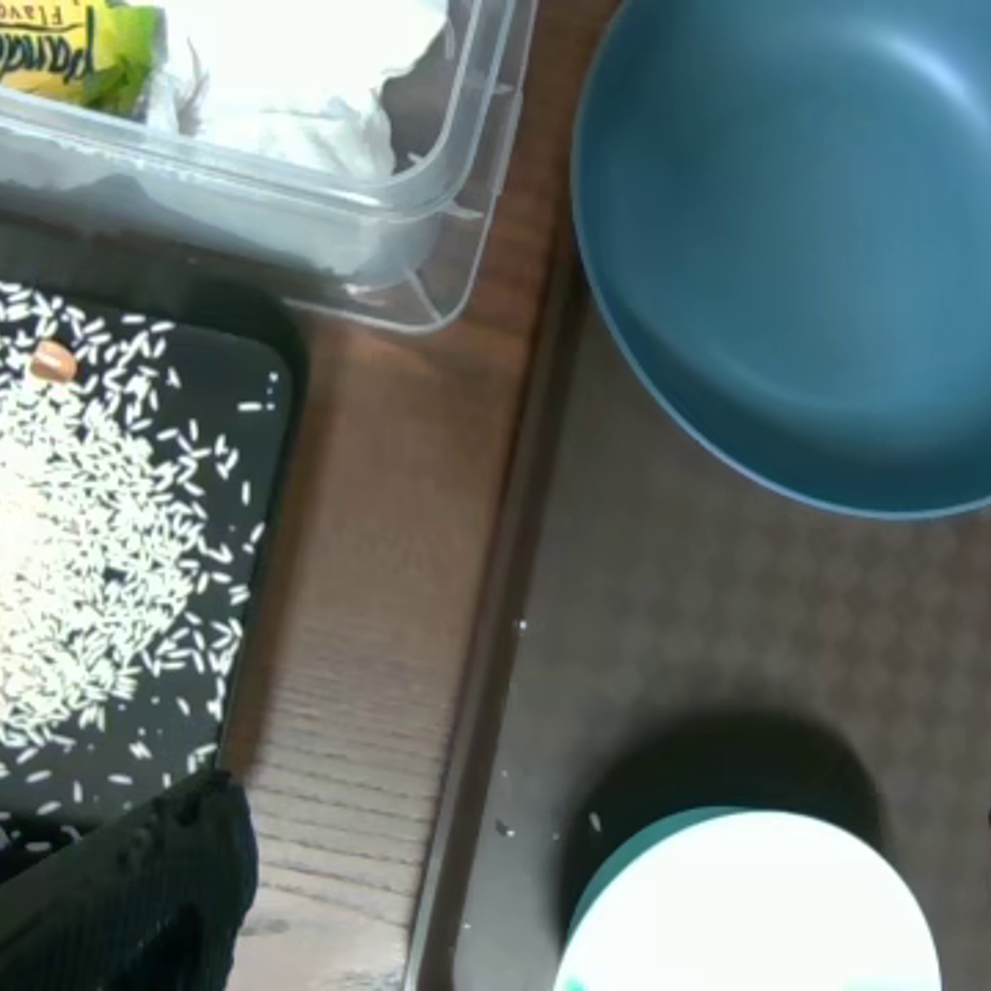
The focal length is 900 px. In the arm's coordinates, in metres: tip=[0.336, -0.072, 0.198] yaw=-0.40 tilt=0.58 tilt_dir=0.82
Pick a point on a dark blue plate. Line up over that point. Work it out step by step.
Dark blue plate: pixel (871, 188)
Spot straight below the gripper: (476, 647)
Offset right in the picture ≈ 0.140 m
Offset up in the picture ≈ 0.168 m
Picture right, in the arm's axes = (cos(yaw), sin(yaw)) = (cos(-0.40), sin(-0.40)) = (0.921, -0.389)
Picture up, in the arm's axes = (-sin(yaw), cos(yaw)) = (0.389, 0.921)
Move = offset right * picture right + offset up * picture up = 0.140 * (0.921, -0.389) + 0.168 * (0.389, 0.921) = (0.194, 0.100) m
Target = tip + move = (0.336, -0.072) + (0.194, 0.100) = (0.530, 0.028) m
Length of the move = sqrt(0.194^2 + 0.100^2) = 0.218 m
Already lined up (within 0.02 m)? 0.218 >= 0.02, so no
